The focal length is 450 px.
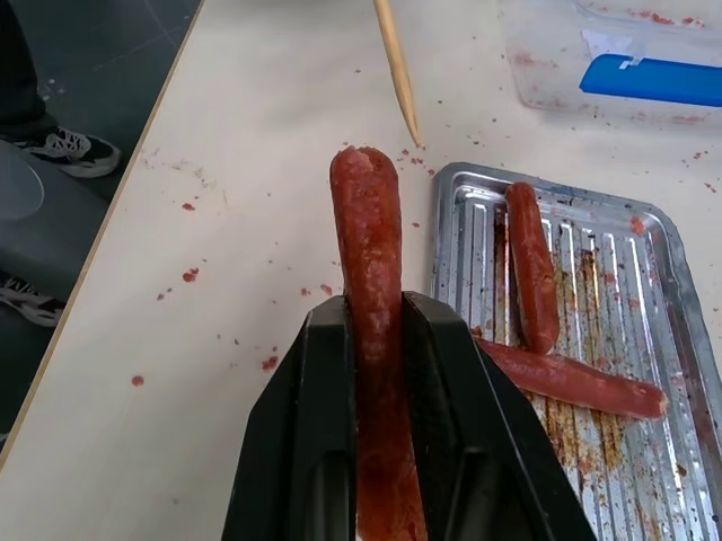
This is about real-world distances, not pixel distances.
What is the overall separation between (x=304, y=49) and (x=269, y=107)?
56mm

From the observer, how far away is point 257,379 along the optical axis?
0.186 m

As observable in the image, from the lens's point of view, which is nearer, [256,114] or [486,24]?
[256,114]

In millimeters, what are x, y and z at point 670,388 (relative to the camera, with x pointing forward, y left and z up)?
(210, -149, -56)

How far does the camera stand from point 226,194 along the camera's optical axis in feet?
0.733

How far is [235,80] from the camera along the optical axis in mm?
258

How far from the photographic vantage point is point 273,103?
25.5 centimetres

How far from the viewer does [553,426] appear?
7.67 inches

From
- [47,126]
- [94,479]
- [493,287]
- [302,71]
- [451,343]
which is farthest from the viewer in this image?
[47,126]

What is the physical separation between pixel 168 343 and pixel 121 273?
4.0 cm

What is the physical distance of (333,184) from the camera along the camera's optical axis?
0.320 ft

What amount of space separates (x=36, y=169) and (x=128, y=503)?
291 mm

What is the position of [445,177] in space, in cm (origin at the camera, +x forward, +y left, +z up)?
(24.1, -4.8, 5.0)

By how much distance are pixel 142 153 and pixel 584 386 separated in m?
0.238

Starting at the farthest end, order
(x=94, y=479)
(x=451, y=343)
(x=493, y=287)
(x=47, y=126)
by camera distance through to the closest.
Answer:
1. (x=47, y=126)
2. (x=493, y=287)
3. (x=94, y=479)
4. (x=451, y=343)

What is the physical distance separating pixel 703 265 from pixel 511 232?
11.9 centimetres

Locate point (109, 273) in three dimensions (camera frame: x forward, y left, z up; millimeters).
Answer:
(194, 109, -1)

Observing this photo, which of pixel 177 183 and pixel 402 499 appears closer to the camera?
pixel 402 499

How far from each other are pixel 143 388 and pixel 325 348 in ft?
0.444

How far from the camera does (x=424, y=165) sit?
0.821ft

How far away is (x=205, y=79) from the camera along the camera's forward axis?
0.837 ft

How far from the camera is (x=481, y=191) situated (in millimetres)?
245

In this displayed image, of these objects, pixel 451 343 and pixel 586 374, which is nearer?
pixel 451 343
